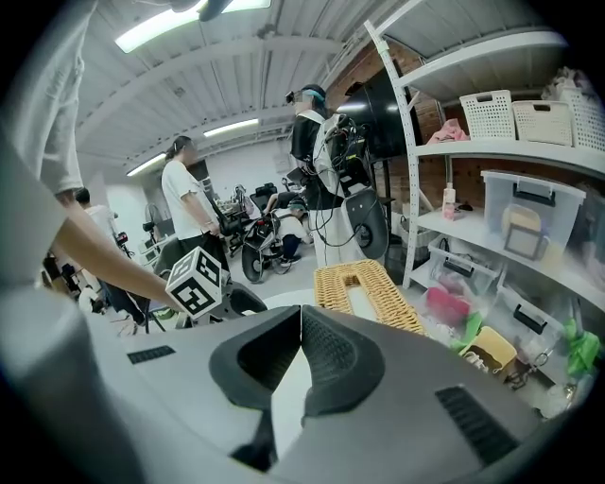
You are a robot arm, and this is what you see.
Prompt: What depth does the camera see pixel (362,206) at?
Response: About 838 millimeters from the camera.

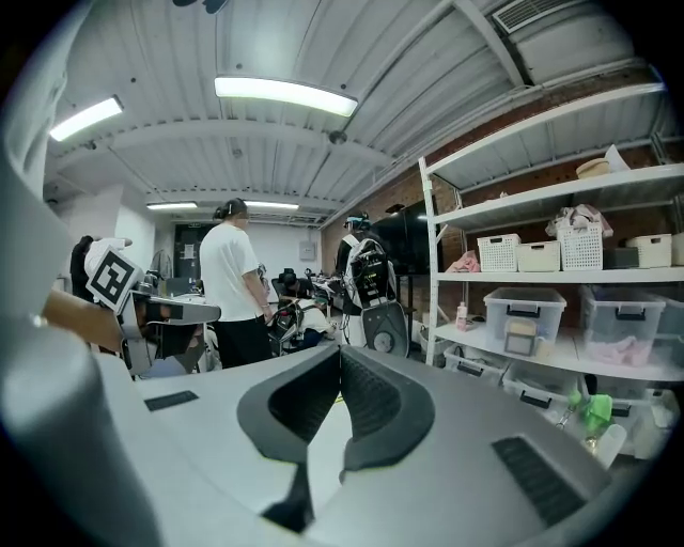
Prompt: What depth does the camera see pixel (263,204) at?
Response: About 3085 millimeters from the camera.

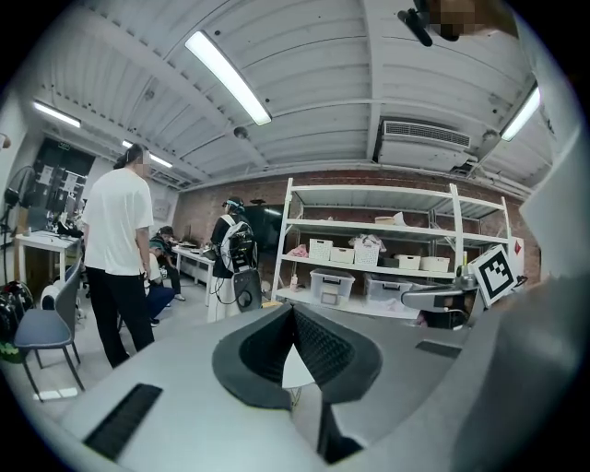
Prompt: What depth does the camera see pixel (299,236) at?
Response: About 2160 millimeters from the camera.

